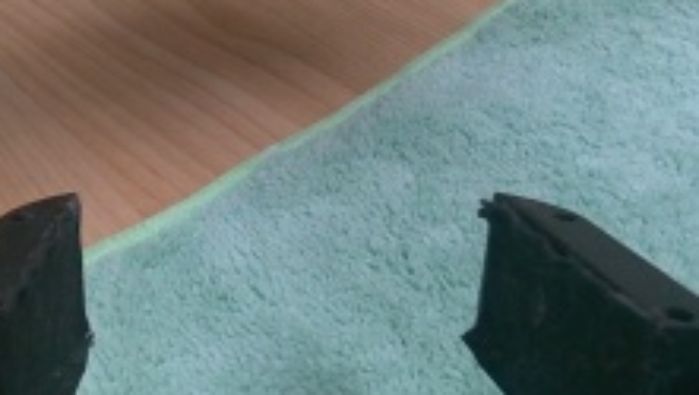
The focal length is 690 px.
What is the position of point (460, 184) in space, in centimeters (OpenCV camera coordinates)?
(2.8, -0.3, 19.1)

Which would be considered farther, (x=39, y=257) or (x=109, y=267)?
(x=109, y=267)

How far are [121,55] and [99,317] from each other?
0.347ft

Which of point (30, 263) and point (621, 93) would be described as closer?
point (30, 263)

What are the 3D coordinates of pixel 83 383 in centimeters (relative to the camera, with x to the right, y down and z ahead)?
(-6.0, 4.3, 14.9)

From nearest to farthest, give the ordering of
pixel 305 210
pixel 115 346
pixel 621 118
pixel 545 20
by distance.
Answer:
pixel 115 346
pixel 305 210
pixel 621 118
pixel 545 20

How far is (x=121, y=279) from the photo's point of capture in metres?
0.17

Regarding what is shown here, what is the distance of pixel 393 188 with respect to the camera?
190 millimetres

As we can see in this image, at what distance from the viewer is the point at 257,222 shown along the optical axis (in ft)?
0.60

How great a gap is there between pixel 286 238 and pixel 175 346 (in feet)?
0.13

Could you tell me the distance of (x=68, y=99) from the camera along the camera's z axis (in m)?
0.21

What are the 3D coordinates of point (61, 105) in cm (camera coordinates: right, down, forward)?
(-9.3, -3.0, 21.2)

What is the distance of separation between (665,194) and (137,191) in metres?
0.14

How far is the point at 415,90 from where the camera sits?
216 mm

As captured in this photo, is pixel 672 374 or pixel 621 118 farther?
pixel 621 118

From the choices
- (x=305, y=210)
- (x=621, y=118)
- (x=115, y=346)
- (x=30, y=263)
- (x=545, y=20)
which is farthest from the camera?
(x=545, y=20)

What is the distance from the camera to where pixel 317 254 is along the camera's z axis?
175 millimetres

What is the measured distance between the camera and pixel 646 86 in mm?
218

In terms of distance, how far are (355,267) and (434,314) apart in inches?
0.87

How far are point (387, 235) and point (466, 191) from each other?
1.02 inches

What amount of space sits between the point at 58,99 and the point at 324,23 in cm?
9.4

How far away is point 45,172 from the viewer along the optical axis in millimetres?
193

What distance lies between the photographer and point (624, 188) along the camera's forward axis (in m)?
0.19
